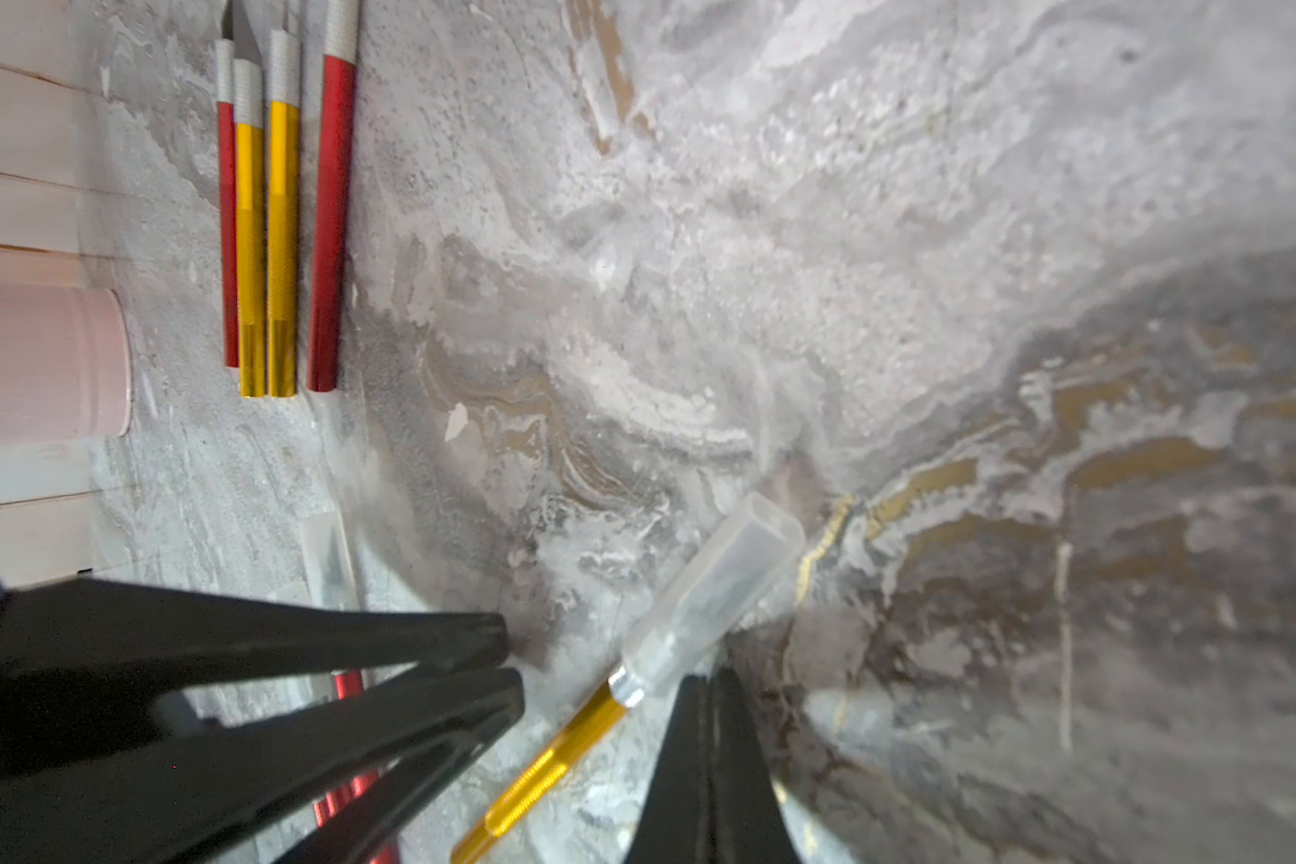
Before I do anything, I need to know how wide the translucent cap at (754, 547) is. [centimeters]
1.3 centimeters
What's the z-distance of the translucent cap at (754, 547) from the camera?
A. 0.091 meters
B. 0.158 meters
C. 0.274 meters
A
